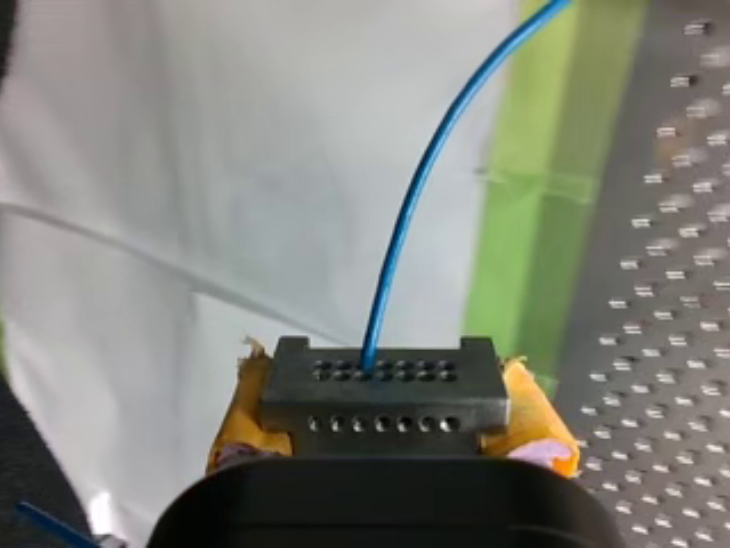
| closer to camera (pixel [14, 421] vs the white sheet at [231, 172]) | The white sheet at [231, 172]. |
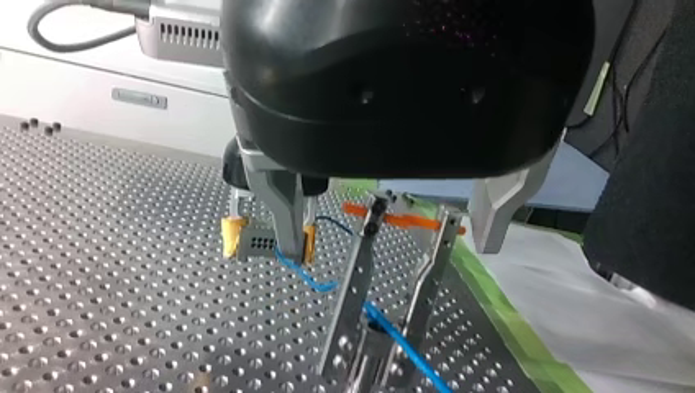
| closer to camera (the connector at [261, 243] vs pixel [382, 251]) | The connector at [261, 243]. |
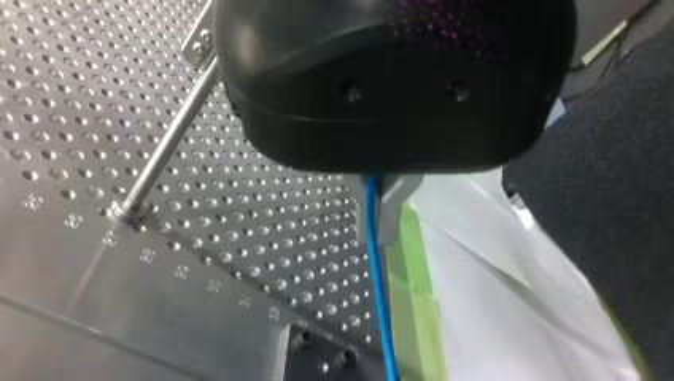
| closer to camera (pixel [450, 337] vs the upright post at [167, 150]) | The upright post at [167, 150]. |
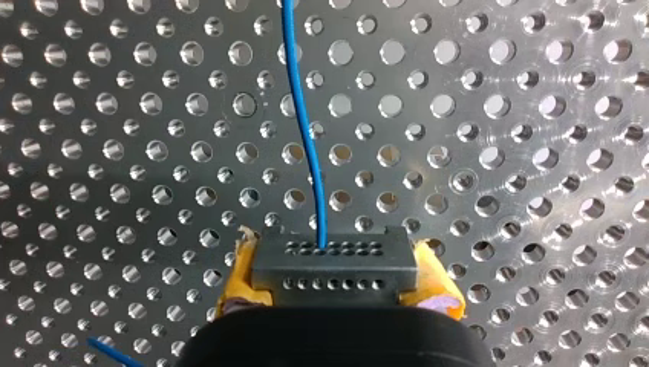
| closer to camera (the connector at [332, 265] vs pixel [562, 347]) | The connector at [332, 265]. |
